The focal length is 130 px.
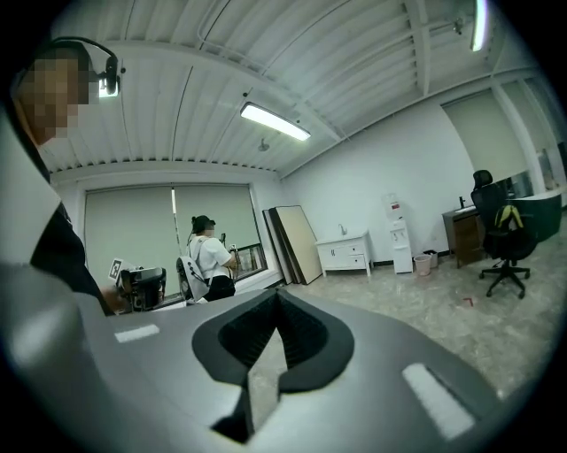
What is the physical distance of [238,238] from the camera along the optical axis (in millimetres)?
2947

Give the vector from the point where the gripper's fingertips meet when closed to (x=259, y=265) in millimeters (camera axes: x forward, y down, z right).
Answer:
(3149, 999, -526)

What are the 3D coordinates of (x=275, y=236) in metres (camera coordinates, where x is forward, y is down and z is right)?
(3.100, 0.297, -0.105)

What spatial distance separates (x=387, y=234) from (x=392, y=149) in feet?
5.333

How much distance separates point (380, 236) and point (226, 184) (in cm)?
353.1

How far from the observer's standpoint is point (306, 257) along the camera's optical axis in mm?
2895

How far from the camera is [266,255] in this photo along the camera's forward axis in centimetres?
324.9

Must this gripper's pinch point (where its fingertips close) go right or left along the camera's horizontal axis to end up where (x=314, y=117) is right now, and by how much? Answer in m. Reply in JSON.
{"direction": "right", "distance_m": 0.521}

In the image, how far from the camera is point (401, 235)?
1.693 metres

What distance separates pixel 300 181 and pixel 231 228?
2.148 m

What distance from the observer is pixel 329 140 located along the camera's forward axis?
101.18 inches

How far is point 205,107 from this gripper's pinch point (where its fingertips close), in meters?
2.172

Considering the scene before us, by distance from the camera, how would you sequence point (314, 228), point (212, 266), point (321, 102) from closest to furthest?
point (212, 266) < point (321, 102) < point (314, 228)

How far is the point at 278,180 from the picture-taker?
3.881 metres

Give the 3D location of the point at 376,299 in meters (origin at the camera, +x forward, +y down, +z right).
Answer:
(1.421, 1.003, 1.264)

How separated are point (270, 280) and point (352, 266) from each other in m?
1.764

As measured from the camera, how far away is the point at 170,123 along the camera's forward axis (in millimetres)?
1261

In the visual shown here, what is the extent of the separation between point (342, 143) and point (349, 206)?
1.414 meters

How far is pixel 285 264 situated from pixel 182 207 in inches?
97.79

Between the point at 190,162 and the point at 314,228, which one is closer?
the point at 190,162

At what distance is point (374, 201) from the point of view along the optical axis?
7.577 ft

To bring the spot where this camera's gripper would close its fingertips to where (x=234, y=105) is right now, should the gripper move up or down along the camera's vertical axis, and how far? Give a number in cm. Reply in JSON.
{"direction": "up", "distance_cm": 163.9}

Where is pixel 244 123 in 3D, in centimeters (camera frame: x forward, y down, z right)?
(177.9, -157.3, -56.8)

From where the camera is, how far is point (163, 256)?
74.00 inches

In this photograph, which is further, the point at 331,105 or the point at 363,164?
the point at 363,164

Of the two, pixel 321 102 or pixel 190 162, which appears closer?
pixel 321 102

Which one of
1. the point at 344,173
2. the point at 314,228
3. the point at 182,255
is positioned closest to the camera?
the point at 182,255
